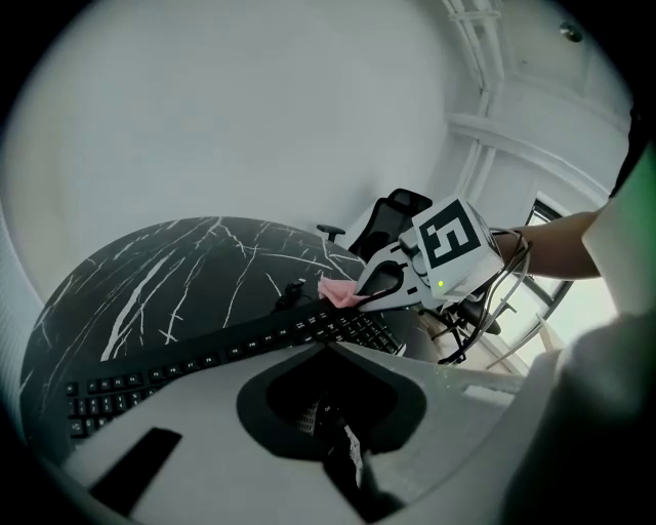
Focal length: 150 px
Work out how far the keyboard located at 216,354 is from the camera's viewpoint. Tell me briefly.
I'd estimate 12.6 centimeters.
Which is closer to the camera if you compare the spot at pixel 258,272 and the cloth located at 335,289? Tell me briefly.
The nearer one is the cloth located at 335,289.
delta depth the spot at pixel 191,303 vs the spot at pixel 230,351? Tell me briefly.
I'd say 5.6 centimeters.
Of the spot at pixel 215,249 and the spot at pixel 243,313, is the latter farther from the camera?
No.
